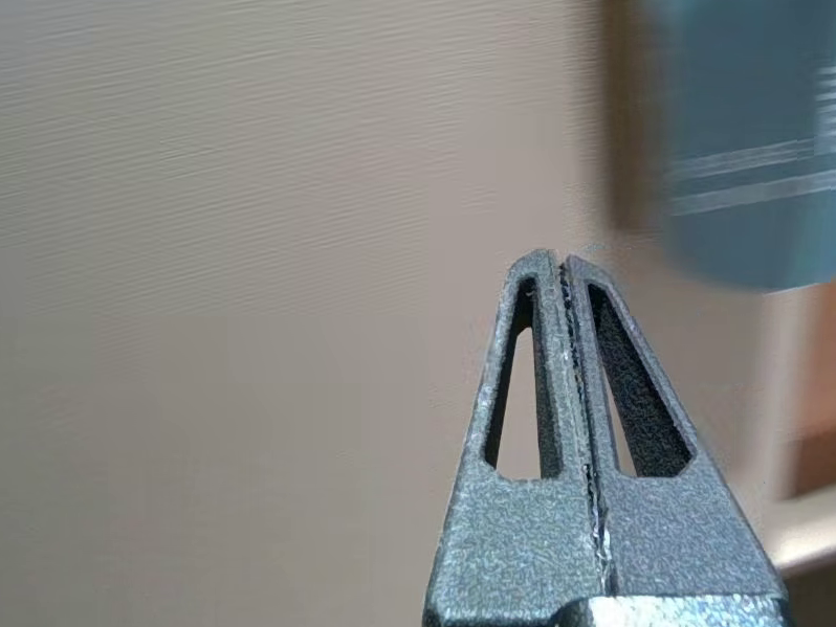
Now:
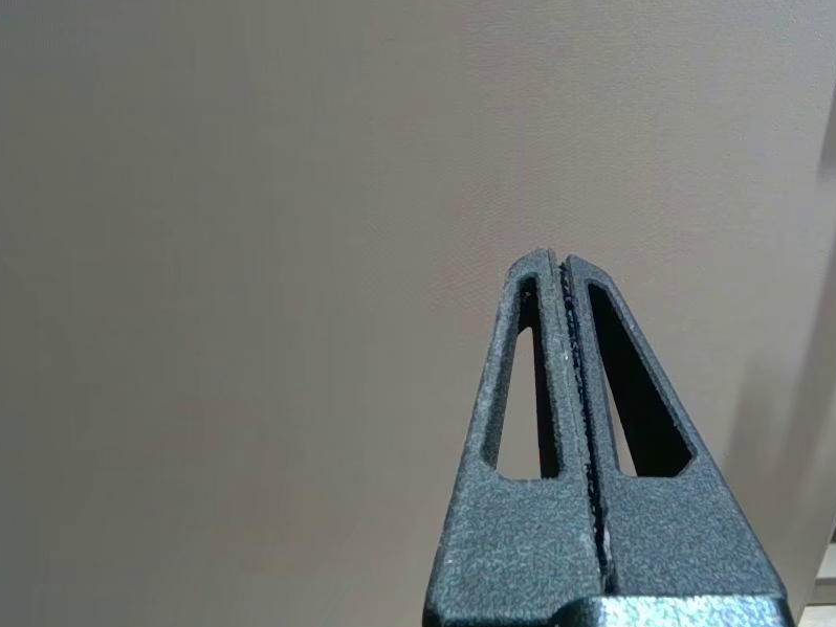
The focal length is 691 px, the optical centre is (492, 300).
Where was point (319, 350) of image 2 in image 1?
out of view
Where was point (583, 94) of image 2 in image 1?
[250, 574]
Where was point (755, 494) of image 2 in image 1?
out of view
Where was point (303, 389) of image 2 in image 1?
out of view
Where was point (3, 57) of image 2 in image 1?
out of view
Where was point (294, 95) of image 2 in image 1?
out of view
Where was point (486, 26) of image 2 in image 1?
[71, 556]
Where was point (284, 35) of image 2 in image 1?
out of view
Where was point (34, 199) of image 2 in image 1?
out of view
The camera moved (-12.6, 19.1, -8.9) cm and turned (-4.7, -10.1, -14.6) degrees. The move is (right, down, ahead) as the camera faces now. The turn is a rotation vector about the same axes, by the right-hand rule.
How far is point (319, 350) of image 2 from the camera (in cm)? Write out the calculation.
Same point in image 1: out of view, so can't triangulate
Depth by eye ≈ 51.4 cm
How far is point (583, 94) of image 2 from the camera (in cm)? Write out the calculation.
Same point in image 1: (250, 574)
Lens distortion: small
Corrected for the turn = (250, 574) rotated by (4.7, 10.1, 14.6) degrees = (334, 450)
Disparity in y = 450 - 94 = 356 px
Pixels from centre = 450 - 300 = 150 px
Depth = (focal length · move down - pixels from centre · move ahead) / disparity = (691 · 19.1 - 150 · (-8.9)) / 356 = (13198.1 - (-1335)) / 356 = 14533.1 / 356 = 40.8 cm
